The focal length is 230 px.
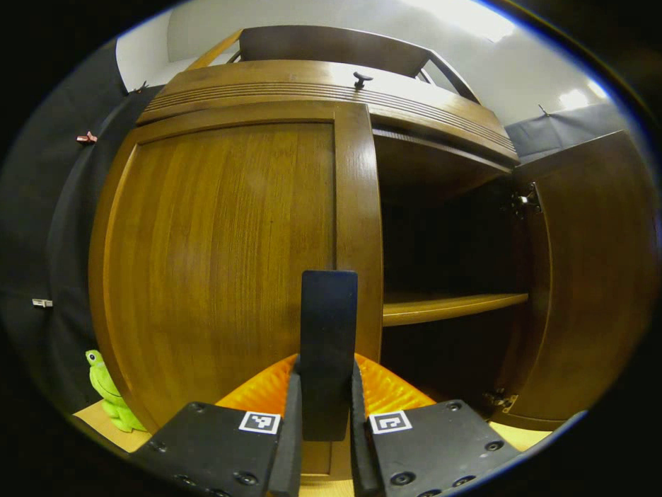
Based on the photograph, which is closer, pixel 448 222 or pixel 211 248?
pixel 211 248

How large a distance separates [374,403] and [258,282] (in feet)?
0.341

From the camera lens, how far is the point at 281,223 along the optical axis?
0.144 metres

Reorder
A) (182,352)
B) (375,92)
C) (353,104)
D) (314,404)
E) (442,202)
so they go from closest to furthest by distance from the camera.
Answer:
(314,404)
(182,352)
(353,104)
(375,92)
(442,202)

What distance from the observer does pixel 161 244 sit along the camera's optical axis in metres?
0.131

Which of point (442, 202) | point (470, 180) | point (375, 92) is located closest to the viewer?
point (375, 92)

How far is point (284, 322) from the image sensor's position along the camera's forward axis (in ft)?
0.445

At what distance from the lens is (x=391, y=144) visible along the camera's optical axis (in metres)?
0.229

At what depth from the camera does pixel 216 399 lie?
0.120 m

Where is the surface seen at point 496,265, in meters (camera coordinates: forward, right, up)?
(0.315, 0.287, -0.032)

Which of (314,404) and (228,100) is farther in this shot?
(228,100)

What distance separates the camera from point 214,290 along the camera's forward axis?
133 millimetres

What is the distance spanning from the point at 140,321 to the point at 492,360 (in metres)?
0.495

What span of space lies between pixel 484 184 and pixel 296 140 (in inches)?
12.82

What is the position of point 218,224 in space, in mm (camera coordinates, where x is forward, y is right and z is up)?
(139, -76, 18)

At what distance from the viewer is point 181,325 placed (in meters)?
0.126

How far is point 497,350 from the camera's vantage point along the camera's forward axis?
27.6cm

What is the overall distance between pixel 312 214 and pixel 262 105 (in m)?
0.126

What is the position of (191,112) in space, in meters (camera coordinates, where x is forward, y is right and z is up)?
(0.149, -0.132, 0.149)

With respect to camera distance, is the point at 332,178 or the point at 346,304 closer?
the point at 346,304

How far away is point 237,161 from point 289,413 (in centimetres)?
17.7

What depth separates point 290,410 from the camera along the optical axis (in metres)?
0.068

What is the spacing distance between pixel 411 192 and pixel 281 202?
0.322 m
